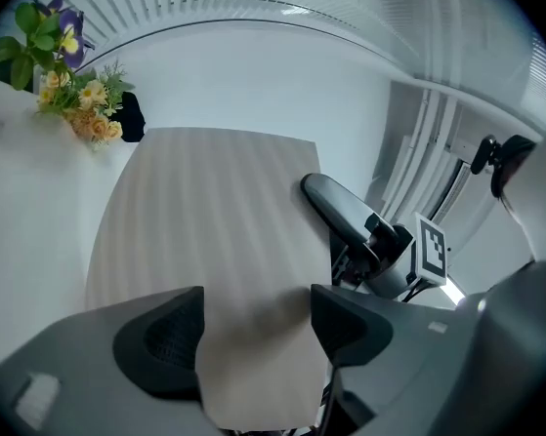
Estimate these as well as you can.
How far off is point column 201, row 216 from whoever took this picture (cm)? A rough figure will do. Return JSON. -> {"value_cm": 10}
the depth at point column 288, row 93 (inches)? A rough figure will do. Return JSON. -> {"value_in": 23}
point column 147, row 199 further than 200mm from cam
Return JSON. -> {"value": false}
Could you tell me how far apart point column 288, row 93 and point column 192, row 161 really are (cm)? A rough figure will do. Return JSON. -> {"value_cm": 74}
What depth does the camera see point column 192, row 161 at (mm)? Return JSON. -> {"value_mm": 116}
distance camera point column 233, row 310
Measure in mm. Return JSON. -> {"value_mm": 87}
